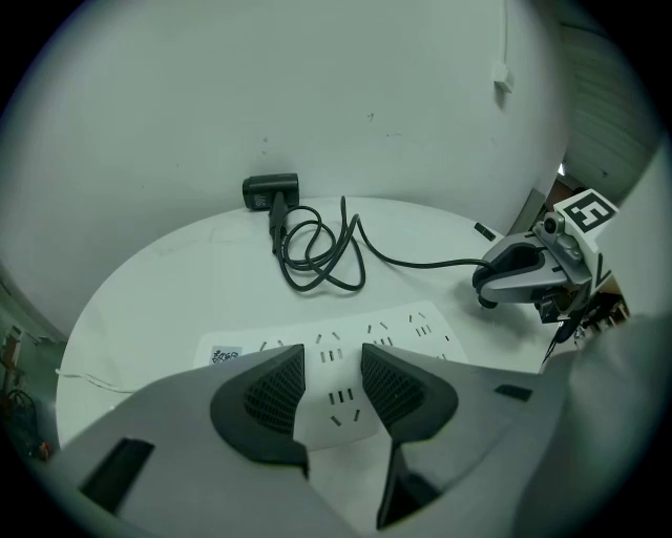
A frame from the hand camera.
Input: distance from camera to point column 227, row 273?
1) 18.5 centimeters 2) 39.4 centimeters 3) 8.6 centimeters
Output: 1
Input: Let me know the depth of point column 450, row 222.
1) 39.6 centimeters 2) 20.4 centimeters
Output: 1
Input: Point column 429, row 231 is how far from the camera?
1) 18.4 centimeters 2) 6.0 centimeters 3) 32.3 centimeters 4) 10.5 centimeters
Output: 3
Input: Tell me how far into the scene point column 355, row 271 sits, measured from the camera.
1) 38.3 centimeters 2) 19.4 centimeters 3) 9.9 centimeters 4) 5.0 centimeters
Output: 2
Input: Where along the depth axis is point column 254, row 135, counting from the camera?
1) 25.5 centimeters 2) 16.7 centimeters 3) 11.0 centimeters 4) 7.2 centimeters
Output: 1
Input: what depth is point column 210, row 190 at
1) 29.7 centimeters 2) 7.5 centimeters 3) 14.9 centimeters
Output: 1
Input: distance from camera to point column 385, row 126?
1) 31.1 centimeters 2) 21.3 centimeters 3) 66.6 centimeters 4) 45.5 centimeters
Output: 1
